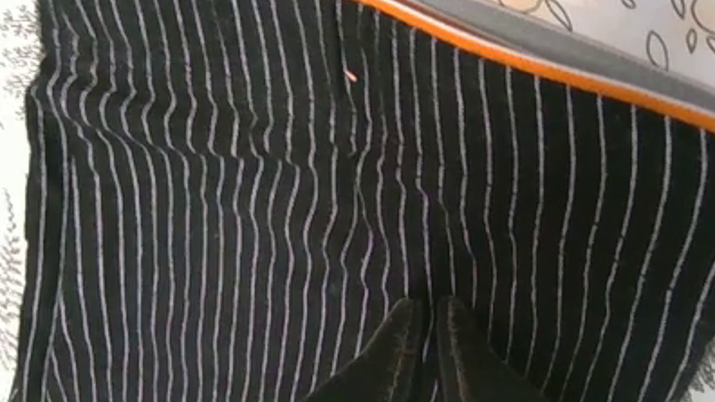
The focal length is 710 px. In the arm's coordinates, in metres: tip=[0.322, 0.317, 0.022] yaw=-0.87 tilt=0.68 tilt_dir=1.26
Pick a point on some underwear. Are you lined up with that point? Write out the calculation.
Underwear: at (293, 136)
Going straight down, the gripper lands at: (429, 315)
Offset right in the picture ≈ -0.030 m
Offset up in the picture ≈ 0.036 m
Picture right, in the arm's axes = (cos(yaw), sin(yaw)) = (cos(-0.87), sin(-0.87)) = (0.645, -0.764)
Picture up, in the arm's axes = (-sin(yaw), cos(yaw)) = (0.764, 0.645)
Move = offset right × picture right + offset up × picture up = -0.030 × (0.645, -0.764) + 0.036 × (0.764, 0.645) = (0.008, 0.046) m
Goal = tip + move = (0.322, 0.317) + (0.008, 0.046) = (0.330, 0.363) m
Length of the move = √(0.008² + 0.046²) = 0.047 m
Lined up (within 0.02 m)? 0.047 ≥ 0.02, so no
